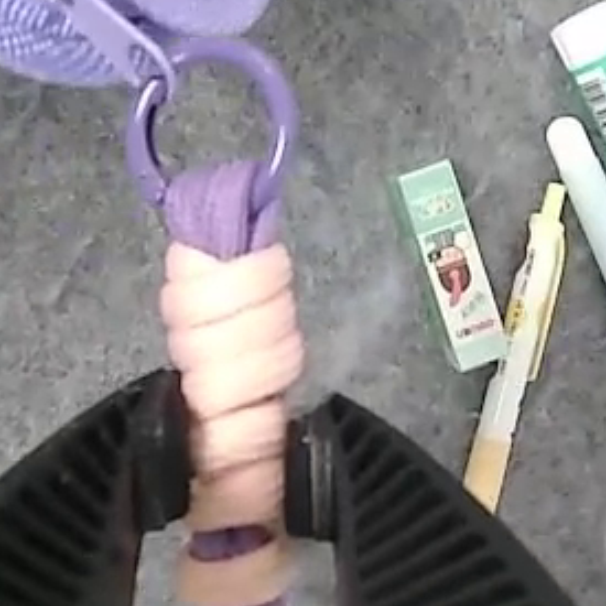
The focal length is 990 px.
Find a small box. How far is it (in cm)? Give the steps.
Position in the image: (430, 206)
Endpoints: (420, 170), (480, 363)
Apparent span = √((480 - 420)² + (363 - 170)²) = 202 px
True span ≈ 5.9 cm
Distance from the camera = focal length · true span / apparent span = 990 · 5.9 / 202 = 28.9 cm
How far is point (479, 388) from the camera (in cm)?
29.8
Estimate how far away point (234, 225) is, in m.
0.126
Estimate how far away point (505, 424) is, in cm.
29.4
